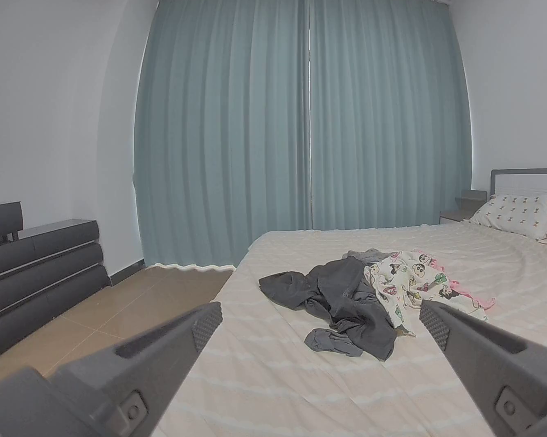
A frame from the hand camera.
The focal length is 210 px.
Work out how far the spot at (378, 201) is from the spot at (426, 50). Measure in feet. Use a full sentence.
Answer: From the spot at (378, 201) to the spot at (426, 50) it is 5.3 feet.
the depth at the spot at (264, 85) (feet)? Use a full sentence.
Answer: The distance from the camera to the spot at (264, 85) is 5.3 feet.
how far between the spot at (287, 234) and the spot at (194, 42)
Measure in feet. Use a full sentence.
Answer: The segment joining the spot at (287, 234) and the spot at (194, 42) has a length of 6.5 feet.
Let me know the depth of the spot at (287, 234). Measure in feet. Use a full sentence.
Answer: The distance from the camera to the spot at (287, 234) is 4.7 feet.
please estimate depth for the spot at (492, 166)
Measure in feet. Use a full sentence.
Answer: Seen from the camera, the spot at (492, 166) lies at a depth of 3.9 feet.
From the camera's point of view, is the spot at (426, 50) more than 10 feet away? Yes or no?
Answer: no
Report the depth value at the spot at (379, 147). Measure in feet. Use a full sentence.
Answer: The distance between the lens and the spot at (379, 147) is 5.2 feet.
